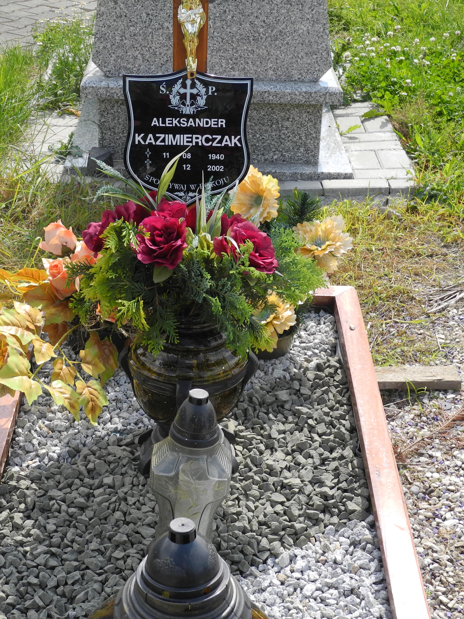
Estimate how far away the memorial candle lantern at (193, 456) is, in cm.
190.1
